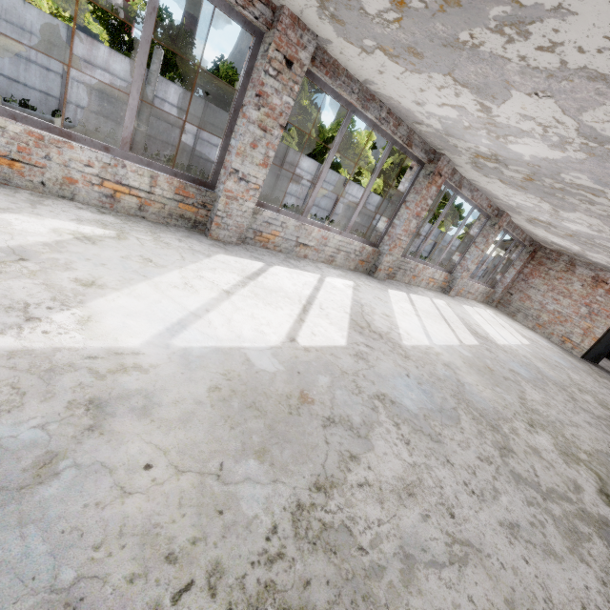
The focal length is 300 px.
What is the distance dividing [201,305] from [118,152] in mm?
2599

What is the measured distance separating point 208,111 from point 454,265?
50.1 ft

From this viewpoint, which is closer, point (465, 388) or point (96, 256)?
point (96, 256)

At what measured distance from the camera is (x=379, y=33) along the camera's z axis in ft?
11.2

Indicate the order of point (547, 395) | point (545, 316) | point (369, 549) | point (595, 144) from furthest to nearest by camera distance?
point (545, 316), point (547, 395), point (595, 144), point (369, 549)

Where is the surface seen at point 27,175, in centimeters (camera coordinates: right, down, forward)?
(-326, -152, 358)

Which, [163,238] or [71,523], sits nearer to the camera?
[71,523]

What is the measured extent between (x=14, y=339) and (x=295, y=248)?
4940mm

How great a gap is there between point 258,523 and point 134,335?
1576 millimetres

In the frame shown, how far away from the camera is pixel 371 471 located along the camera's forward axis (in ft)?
7.07

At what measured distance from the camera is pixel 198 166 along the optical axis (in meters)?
18.0

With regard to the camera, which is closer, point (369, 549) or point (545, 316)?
point (369, 549)

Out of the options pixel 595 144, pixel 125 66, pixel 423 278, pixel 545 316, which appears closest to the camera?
pixel 595 144

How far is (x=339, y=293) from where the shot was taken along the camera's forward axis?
553cm

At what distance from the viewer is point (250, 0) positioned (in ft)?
12.4

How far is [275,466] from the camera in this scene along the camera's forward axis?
73.1 inches

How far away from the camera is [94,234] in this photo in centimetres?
341

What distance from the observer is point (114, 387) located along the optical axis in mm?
1847

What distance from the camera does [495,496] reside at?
8.22ft

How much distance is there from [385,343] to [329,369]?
5.13 feet

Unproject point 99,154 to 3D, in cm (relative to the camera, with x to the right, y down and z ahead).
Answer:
(-257, -188, 382)

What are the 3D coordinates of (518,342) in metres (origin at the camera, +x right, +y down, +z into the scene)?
(6.33, 1.11, 9.02)

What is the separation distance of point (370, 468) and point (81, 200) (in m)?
4.59
